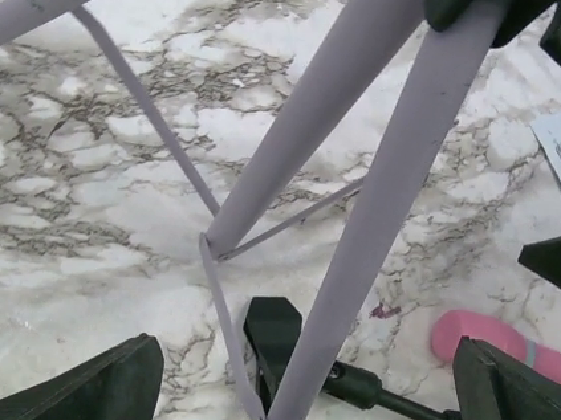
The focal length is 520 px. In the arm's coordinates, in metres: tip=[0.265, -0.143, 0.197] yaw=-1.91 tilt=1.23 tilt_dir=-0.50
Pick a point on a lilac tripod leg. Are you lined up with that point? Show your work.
Lilac tripod leg: at (451, 56)
Going straight down, the gripper lands at: (298, 354)
Error right in the image ≈ 0.003 m
Error up in the image ≈ 0.049 m
Image right, in the arm's axes = (cos(yaw), sin(yaw)) = (cos(-1.91), sin(-1.91)) = (-0.333, -0.943)
Image up, in the arm's axes = (-sin(yaw), cos(yaw)) = (0.943, -0.333)
Move = error right * image right + error up * image up = 0.003 * (-0.333, -0.943) + 0.049 * (0.943, -0.333) = (0.045, -0.019) m
New position = tip + move = (0.265, -0.143) + (0.045, -0.019) = (0.310, -0.162) m
Length of the move = sqrt(0.045^2 + (-0.019)^2) = 0.049 m
Lined up (within 0.02 m)? 0.049 >= 0.02, so no
